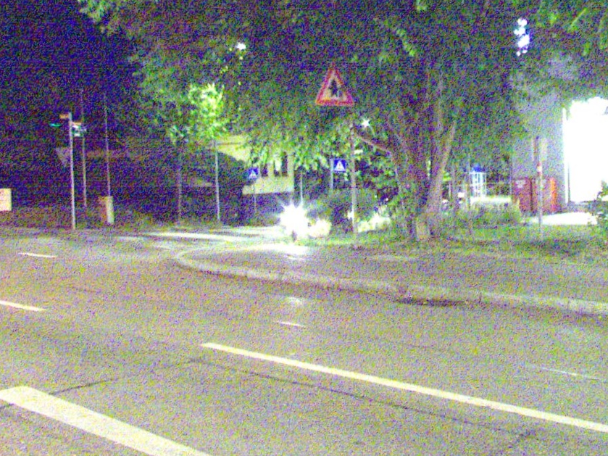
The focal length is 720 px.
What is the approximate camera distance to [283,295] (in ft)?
30.7

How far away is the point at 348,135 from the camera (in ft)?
51.2

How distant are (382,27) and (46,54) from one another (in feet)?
90.8

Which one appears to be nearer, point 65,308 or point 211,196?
point 65,308

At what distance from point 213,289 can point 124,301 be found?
130cm

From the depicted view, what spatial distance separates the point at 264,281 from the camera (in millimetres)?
10812

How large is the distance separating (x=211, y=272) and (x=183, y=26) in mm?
3899

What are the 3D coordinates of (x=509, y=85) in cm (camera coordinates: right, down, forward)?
(305, -205, 1041)

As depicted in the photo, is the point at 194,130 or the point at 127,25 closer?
the point at 127,25

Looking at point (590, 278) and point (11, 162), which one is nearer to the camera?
point (590, 278)

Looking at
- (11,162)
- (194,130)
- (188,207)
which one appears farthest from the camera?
(188,207)

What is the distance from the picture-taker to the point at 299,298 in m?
9.05

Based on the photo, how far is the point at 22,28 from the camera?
32.1 metres

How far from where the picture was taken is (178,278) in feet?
37.5

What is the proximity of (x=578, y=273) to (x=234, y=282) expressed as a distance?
4887mm

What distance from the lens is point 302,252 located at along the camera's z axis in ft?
42.5

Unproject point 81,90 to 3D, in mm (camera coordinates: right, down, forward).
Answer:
(-11316, -6885, 37995)

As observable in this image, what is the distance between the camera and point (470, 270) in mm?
9802

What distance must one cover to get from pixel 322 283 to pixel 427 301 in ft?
6.13

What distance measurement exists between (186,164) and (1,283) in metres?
22.6

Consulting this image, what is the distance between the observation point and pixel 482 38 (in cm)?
1028

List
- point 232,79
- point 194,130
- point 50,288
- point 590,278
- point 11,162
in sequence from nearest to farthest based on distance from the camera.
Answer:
point 590,278
point 50,288
point 232,79
point 194,130
point 11,162

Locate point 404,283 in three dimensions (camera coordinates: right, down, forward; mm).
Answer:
(1302, 680, 9224)
